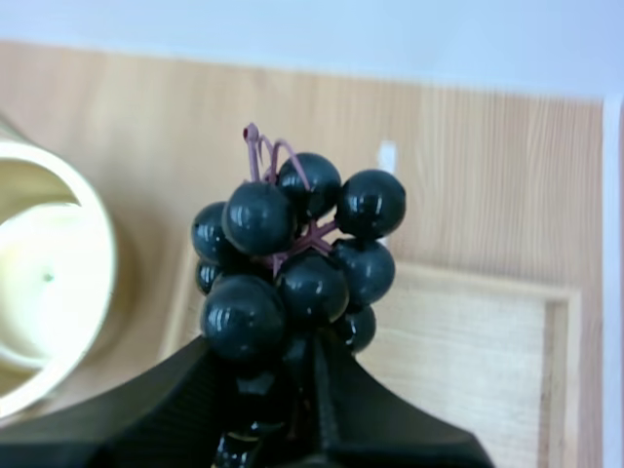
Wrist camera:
The depth of the point at 110,23 is 31.8 cm.
The depth of the point at 486,224 is 28.9 cm.
The depth of the point at 46,172 is 25.2 cm.
The depth of the point at 255,36 is 30.4 cm.
The depth of the point at 543,155 is 29.8 cm.
The depth of the point at 404,74 is 31.5 cm.
